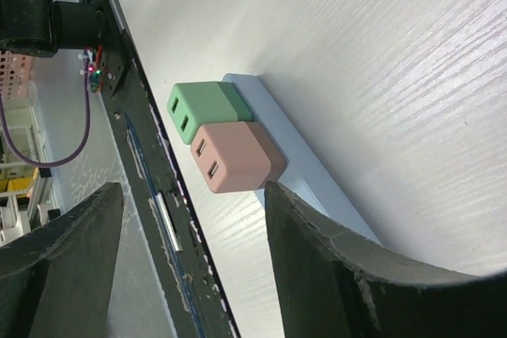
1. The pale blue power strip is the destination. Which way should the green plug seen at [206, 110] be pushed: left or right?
right
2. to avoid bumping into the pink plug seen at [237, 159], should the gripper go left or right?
left
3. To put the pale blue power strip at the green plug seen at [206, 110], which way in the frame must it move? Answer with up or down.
up
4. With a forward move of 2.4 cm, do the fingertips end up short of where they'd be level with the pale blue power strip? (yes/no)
yes
